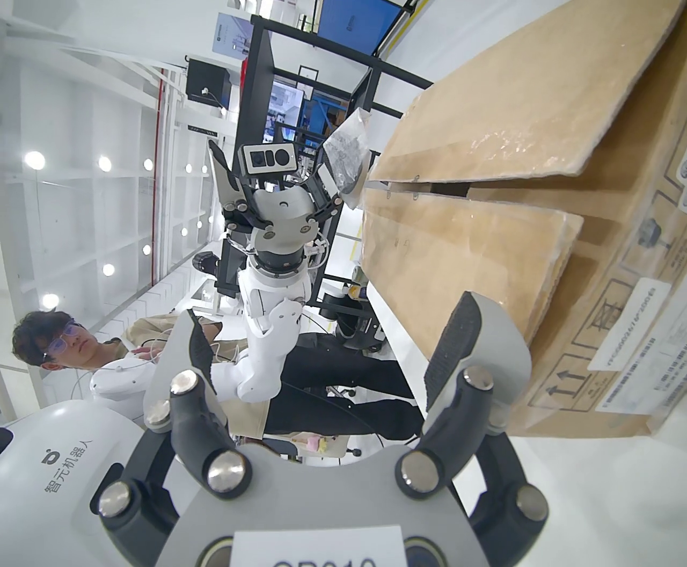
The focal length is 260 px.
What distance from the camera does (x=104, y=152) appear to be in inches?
142.69

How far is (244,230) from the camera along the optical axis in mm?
254

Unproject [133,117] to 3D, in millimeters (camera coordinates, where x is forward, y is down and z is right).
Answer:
(3946, -2702, -3314)

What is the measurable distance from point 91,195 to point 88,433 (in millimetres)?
4790

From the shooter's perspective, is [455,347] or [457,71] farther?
[457,71]

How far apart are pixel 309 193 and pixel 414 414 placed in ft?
3.402

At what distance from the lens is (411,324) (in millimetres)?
223

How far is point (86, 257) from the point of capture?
143.60 inches

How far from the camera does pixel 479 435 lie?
0.217ft

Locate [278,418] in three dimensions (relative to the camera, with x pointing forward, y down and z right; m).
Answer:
(0.857, 0.443, -0.198)

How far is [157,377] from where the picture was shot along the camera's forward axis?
8.5 centimetres

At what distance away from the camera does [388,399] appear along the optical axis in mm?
1070

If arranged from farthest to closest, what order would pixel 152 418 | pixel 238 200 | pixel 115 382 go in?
pixel 115 382
pixel 238 200
pixel 152 418

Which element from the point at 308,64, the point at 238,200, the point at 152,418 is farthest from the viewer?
the point at 308,64

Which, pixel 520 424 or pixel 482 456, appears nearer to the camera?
pixel 482 456

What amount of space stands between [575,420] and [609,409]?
25 millimetres

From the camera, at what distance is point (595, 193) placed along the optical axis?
108mm

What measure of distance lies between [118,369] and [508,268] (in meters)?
0.664

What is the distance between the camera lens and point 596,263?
10.5cm

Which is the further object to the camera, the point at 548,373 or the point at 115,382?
the point at 115,382

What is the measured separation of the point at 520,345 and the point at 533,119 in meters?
0.116

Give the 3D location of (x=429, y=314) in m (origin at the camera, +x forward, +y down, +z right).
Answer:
(0.199, 0.025, 0.069)

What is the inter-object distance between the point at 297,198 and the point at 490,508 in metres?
0.255
